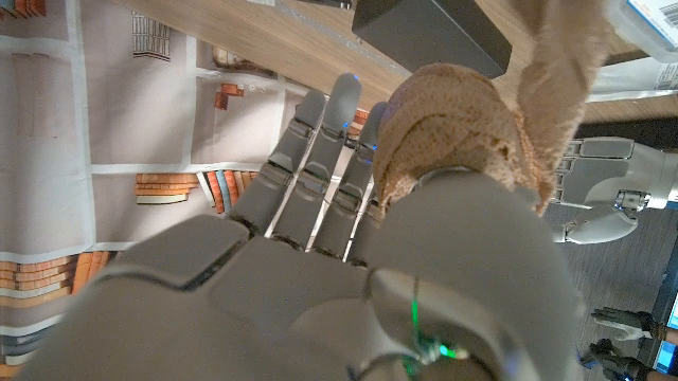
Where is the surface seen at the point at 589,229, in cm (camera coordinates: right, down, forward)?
(31.9, 3.7, 30.5)

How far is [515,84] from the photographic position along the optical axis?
14.61 inches

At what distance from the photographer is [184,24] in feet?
1.45

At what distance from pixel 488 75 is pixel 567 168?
0.28 meters

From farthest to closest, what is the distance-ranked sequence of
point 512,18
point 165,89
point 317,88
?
point 317,88 → point 165,89 → point 512,18

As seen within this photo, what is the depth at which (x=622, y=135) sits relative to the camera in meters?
0.39

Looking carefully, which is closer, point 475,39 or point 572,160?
point 475,39

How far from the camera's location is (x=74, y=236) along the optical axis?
0.48 metres

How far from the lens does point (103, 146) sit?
469 mm

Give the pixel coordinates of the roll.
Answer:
[445,126]

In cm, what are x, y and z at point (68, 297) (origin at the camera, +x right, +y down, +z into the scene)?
(-57.6, 19.2, 49.3)

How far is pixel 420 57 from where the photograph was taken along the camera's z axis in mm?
298

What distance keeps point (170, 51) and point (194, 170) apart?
0.749ft

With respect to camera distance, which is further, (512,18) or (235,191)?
(235,191)

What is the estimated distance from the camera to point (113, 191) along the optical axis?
0.49m

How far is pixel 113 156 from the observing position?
18.90 inches

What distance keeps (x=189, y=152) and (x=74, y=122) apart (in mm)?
186

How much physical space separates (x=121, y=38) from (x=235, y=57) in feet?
0.66
